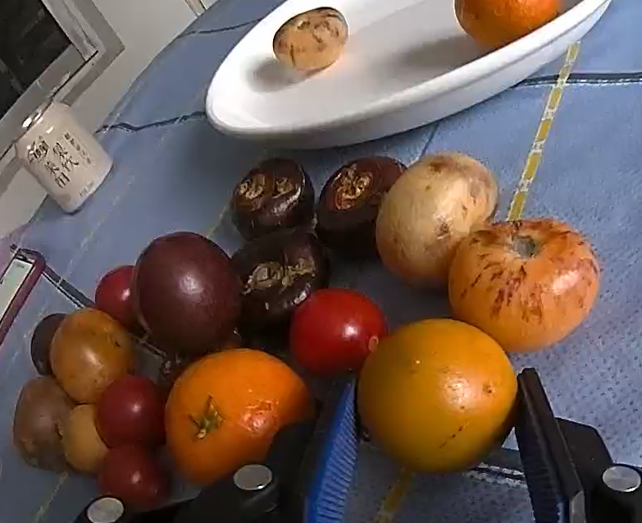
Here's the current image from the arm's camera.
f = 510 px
Q: Give me the range from the camera to pixel (86, 315). [m] Answer in JSON.
A: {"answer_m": 0.212}
Q: For this image, determine the depth of pixel (562, 175). [m] Answer in JSON.
A: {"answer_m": 0.164}
Q: Can you tell how far pixel (402, 137) is from the camera? [m] Answer in JSON.
A: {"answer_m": 0.222}
Q: Pixel (635, 410) is how far from the camera? [m] Answer in JSON.
A: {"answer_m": 0.105}
Q: Estimate the distance between the camera and pixel (443, 256). [m] Answer in JSON.
A: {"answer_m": 0.139}
Q: Which one's nearer, pixel (72, 69) or pixel (120, 154)? Answer in JSON.
A: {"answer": "pixel (120, 154)"}
Q: Could you tell me how far apart pixel (562, 175) and pixel (86, 315) really are? [m] Answer in JSON.
A: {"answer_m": 0.207}
